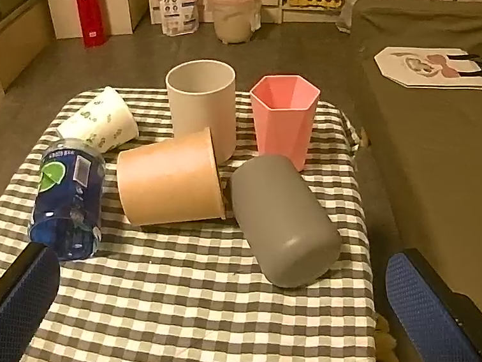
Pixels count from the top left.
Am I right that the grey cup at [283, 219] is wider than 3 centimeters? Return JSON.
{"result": true}

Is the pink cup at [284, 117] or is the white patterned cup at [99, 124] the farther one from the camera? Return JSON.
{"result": "white patterned cup"}

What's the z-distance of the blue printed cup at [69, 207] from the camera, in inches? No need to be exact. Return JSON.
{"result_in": 12}

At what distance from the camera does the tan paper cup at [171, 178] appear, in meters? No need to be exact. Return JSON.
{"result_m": 0.33}

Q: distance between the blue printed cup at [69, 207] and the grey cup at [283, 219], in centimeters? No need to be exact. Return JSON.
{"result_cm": 18}

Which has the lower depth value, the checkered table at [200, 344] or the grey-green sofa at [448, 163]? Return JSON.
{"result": "checkered table"}

